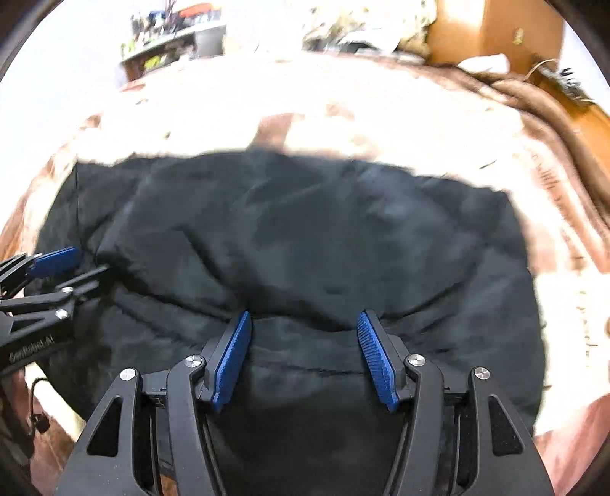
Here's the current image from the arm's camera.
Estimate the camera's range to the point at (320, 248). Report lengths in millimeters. 125 mm, roughly.
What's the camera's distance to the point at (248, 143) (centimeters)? It's 33.1 cm away.
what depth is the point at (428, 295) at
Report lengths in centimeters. 11.8 cm, roughly.
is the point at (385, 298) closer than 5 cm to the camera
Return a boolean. False
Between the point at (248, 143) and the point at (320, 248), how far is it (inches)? Just about 11.2 in.
